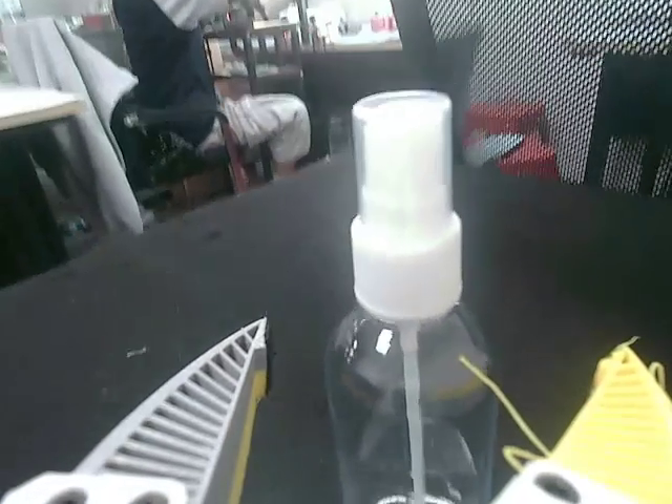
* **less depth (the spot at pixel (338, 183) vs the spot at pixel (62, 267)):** The spot at pixel (62, 267).
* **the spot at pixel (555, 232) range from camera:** 35.7 cm.
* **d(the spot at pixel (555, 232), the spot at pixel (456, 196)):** 9.9 cm.
